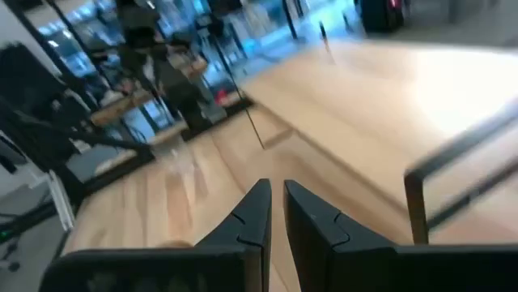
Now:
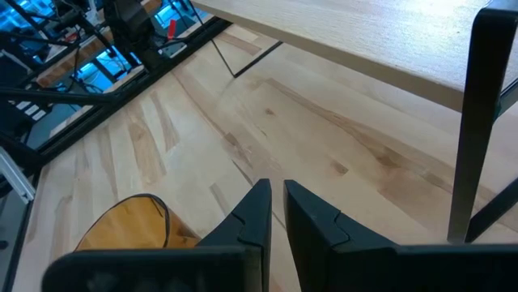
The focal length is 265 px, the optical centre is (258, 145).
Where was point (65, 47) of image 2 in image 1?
[121, 95]
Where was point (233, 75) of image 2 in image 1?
[262, 146]
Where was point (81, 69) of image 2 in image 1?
[130, 114]
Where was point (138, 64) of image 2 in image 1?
[182, 121]
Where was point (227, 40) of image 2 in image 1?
[260, 112]
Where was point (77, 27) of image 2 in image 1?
[134, 79]
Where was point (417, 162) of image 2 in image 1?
hidden
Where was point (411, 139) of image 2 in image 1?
[407, 229]
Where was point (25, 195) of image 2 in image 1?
[66, 223]
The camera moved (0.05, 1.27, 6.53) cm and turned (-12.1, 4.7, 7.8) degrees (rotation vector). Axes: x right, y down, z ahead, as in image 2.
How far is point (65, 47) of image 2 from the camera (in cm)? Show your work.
In image 1: (121, 95)
Lens distortion: small
Corrected for the turn = (121, 95) rotated by (12.1, -4.7, -7.8) degrees = (73, 53)
Parallax in x = 73 - 65 = 8 px, too small to triangulate
Depth by eye ~ 148.4 cm
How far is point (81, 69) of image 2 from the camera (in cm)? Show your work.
In image 1: (130, 114)
Lens distortion: small
Corrected for the turn = (130, 114) rotated by (12.1, -4.7, -7.8) degrees = (88, 74)
Parallax in x = 88 - 81 = 7 px, too small to triangulate
Depth by eye ~ 144.3 cm
